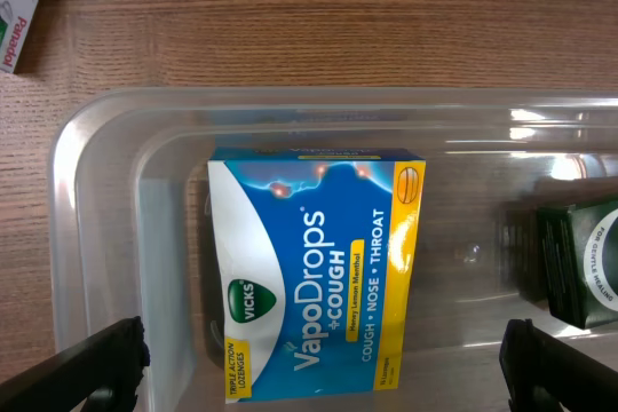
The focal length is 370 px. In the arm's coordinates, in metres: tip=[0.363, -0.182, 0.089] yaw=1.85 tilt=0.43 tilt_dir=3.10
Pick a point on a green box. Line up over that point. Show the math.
Green box: pixel (608, 238)
Where the gripper would land: (304, 284)
Offset right in the picture ≈ 0.154 m
Offset up in the picture ≈ 0.014 m
Picture right, in the arm's axes = (cos(yaw), sin(yaw)) = (cos(1.85), sin(1.85)) = (-0.276, 0.961)
Picture up, in the arm's axes = (-sin(yaw), cos(yaw)) = (-0.961, -0.276)
Move = offset right × picture right + offset up × picture up = 0.154 × (-0.276, 0.961) + 0.014 × (-0.961, -0.276) = (-0.056, 0.144) m
Target = tip + move = (0.363, -0.182) + (-0.056, 0.144) = (0.307, -0.038) m
Distance to move = √((-0.056)² + 0.144²) = 0.155 m
Lined up to begin with (within 0.02 m)? 0.155 ≥ 0.02, so no
